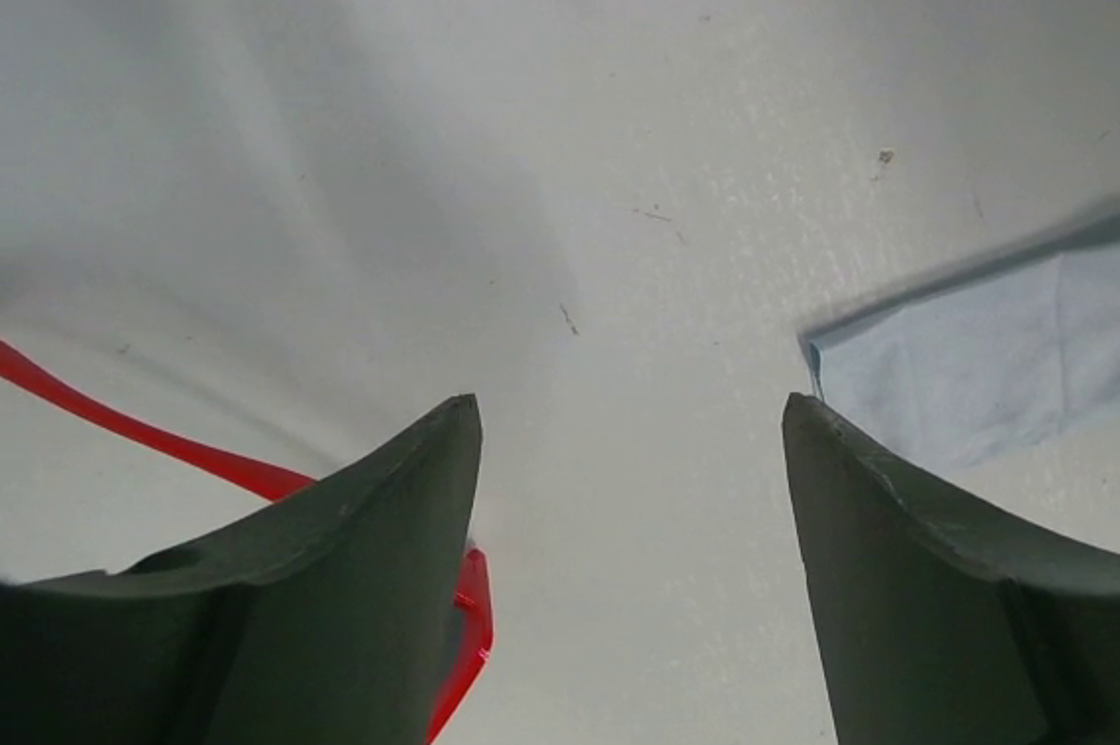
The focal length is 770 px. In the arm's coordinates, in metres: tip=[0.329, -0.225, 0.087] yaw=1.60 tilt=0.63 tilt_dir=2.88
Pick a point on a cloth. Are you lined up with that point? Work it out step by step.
Cloth: at (1010, 345)
Going straight down, the gripper lands at: (578, 300)
Error right in the picture ≈ 0.143 m
Error up in the picture ≈ -0.025 m
Picture right, in the arm's axes = (cos(yaw), sin(yaw)) = (cos(1.60), sin(1.60)) = (-0.029, 1.000)
Picture up, in the arm's axes = (-sin(yaw), cos(yaw)) = (-1.000, -0.029)
Move = error right × picture right + error up × picture up = 0.143 × (-0.029, 1.000) + (-0.025) × (-1.000, -0.029) = (0.021, 0.144) m
Goal = tip + move = (0.329, -0.225) + (0.021, 0.144) = (0.350, -0.081) m
Length of the move = √(0.021² + 0.144²) = 0.146 m
Lined up (within 0.02 m)? 0.146 ≥ 0.02, so no
